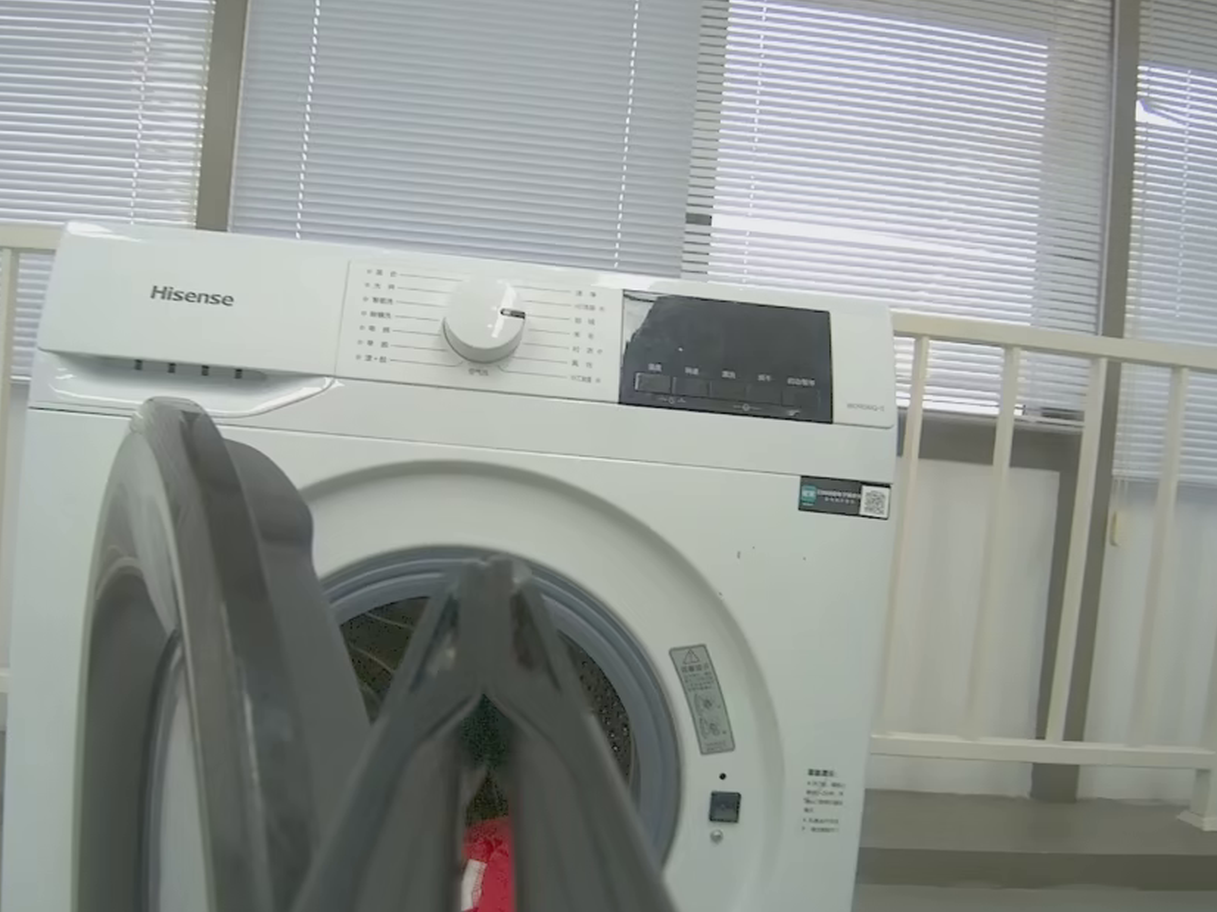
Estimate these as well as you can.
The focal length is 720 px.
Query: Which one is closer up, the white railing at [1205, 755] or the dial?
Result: the dial
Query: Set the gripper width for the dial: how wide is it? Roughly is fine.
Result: 52 millimetres
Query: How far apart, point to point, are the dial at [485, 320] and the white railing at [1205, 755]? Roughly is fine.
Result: 1648 millimetres
